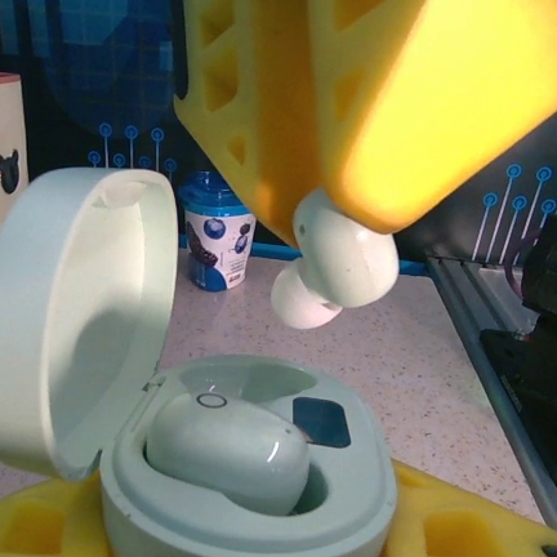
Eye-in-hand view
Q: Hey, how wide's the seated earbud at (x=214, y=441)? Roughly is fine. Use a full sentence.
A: A grasp on the seated earbud at (x=214, y=441) requires a jaw opening of about 1 cm.
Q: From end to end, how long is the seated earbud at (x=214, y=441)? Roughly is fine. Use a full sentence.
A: The length of the seated earbud at (x=214, y=441) is about 2 cm.
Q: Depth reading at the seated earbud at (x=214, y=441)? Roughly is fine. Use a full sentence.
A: The photo places the seated earbud at (x=214, y=441) at a depth of 6 cm.
